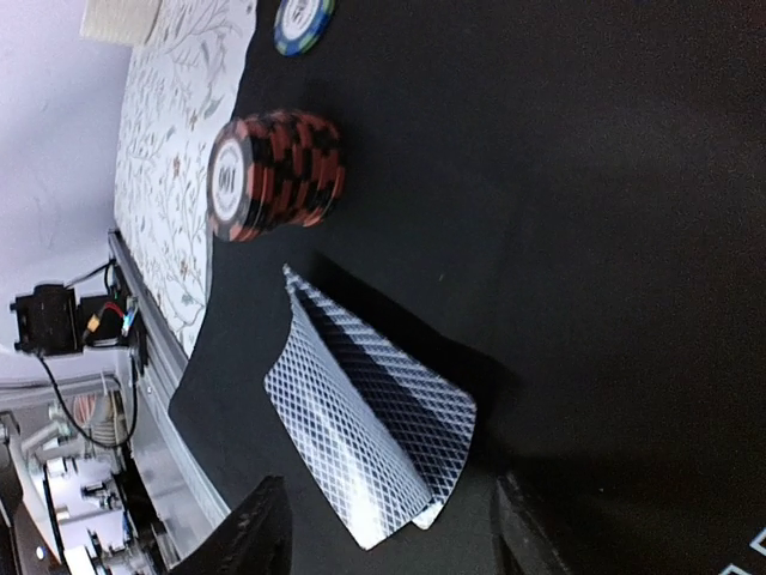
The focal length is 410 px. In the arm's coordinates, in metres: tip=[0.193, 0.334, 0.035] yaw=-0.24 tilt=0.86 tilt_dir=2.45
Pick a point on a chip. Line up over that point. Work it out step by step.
Chip: at (302, 23)
Where the gripper would land: (429, 472)
Error right in the image ≈ -0.063 m
Error up in the image ≈ 0.151 m
Image right, in the arm's axes = (cos(yaw), sin(yaw)) = (cos(-0.24), sin(-0.24)) = (0.971, -0.238)
Image up, in the arm's axes = (-sin(yaw), cos(yaw)) = (0.238, 0.971)
Move = error right × image right + error up × image up = -0.063 × (0.971, -0.238) + 0.151 × (0.238, 0.971) = (-0.025, 0.162) m
New position = tip + move = (0.193, 0.334) + (-0.025, 0.162) = (0.168, 0.496) m
Length of the move = √((-0.025)² + 0.162²) = 0.164 m
Lined up before the move (within 0.02 m)? 0.164 ≥ 0.02, so no
